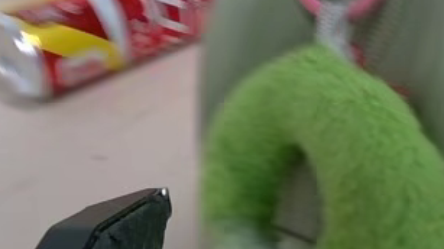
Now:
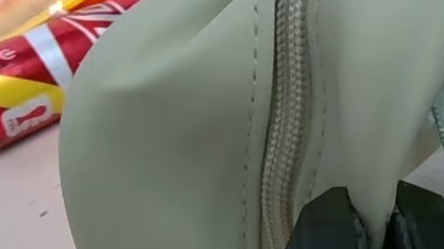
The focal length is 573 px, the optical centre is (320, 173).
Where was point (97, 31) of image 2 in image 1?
out of view
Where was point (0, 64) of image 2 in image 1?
[61, 14]
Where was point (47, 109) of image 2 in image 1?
[100, 62]
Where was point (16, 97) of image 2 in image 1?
[73, 48]
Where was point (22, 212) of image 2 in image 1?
[77, 154]
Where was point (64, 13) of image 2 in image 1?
out of view
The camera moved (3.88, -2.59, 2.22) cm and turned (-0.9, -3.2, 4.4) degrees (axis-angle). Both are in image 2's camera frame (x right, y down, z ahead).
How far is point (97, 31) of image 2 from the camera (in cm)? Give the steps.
Same point in image 1: out of view, so can't triangulate
Depth by eye: about 34.7 cm
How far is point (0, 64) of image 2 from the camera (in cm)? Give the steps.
Same point in image 1: (61, 14)
Lens distortion: too large to triangulate
Depth by eye: about 31.3 cm
